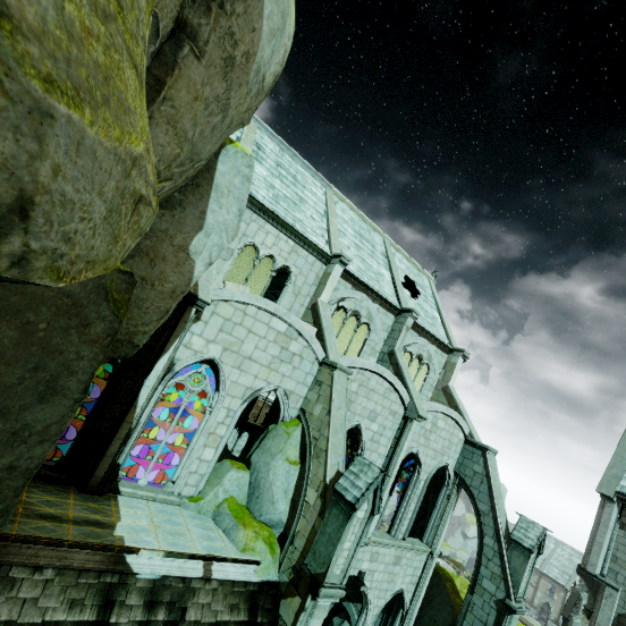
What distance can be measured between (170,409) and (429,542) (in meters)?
18.8

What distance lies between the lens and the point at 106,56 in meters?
1.12

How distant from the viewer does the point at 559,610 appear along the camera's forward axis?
58.5 m

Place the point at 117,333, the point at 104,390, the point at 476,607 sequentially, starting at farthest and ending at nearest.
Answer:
the point at 476,607 → the point at 104,390 → the point at 117,333

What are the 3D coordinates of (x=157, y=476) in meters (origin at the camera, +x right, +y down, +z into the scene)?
(-10.19, 10.79, 24.32)

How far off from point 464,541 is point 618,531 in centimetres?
6676

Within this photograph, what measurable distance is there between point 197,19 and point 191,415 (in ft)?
82.2

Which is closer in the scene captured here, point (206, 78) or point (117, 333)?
point (117, 333)

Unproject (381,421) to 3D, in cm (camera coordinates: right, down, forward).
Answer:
(330, 514, 1702)

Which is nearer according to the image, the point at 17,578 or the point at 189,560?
the point at 17,578

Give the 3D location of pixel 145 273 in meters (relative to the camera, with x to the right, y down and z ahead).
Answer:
(-3.23, -0.76, 7.25)

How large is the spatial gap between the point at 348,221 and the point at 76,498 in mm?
19091

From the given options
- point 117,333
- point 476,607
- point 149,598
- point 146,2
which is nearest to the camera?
point 146,2

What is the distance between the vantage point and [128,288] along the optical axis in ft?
19.0

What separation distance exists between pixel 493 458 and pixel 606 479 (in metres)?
5.98

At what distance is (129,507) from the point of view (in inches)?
424

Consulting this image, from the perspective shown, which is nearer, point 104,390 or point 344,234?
point 104,390

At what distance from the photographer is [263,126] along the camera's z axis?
20.8m

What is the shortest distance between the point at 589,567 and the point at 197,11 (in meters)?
26.7

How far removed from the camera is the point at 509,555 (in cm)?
1667

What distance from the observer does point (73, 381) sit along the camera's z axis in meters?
5.12

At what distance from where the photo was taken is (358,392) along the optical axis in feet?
52.9

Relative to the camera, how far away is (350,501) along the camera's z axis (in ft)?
33.4
